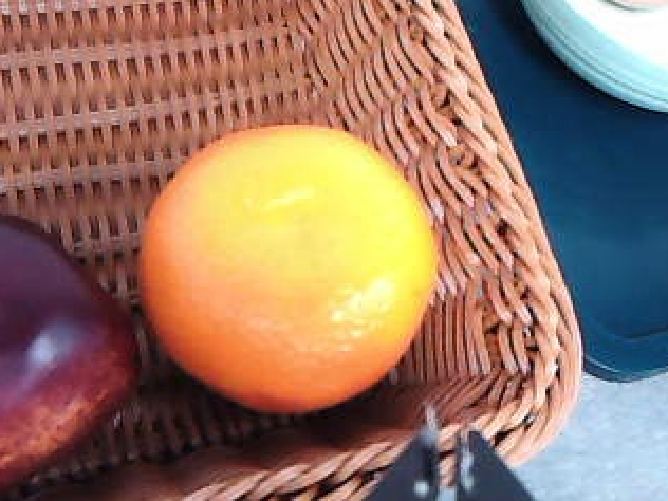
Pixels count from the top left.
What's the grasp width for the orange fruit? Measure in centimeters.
7.3 centimeters
